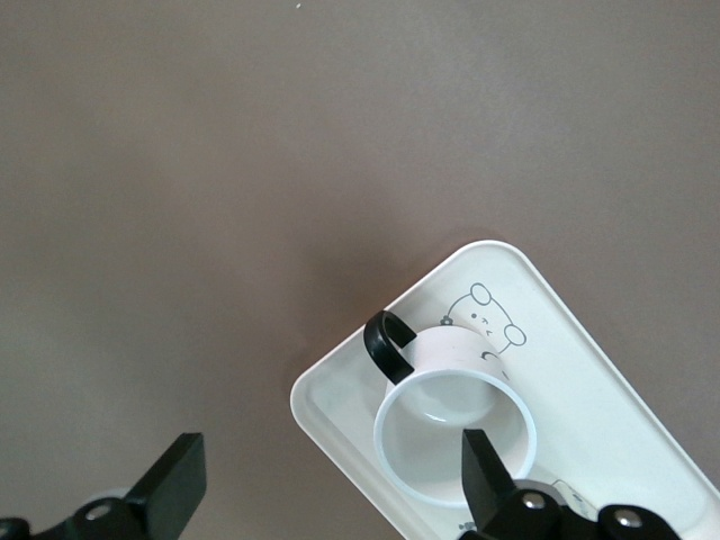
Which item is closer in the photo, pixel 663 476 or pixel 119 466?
pixel 663 476

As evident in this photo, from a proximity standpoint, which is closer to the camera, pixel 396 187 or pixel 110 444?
pixel 396 187

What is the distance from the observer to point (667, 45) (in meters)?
0.270

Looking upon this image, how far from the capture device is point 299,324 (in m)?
0.344

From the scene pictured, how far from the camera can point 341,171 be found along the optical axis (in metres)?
0.312

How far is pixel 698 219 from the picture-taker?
292 millimetres

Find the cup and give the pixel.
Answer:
(453, 432)

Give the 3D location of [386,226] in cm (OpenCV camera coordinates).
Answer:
(1.7, -3.5, 31.8)

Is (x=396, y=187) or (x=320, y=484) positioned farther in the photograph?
(x=320, y=484)

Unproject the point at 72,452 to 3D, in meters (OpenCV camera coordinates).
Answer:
(-0.271, 0.165, 0.401)

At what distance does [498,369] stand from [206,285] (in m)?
0.228

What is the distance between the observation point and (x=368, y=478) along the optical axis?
1.195 ft

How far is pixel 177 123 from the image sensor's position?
0.318 m

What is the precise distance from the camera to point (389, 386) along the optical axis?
27.6 cm

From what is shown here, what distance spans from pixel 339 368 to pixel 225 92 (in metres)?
0.221

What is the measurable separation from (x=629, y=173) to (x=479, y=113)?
10.8 cm

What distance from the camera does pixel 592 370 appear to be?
0.322m

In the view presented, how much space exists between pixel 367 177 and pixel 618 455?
28.7 cm
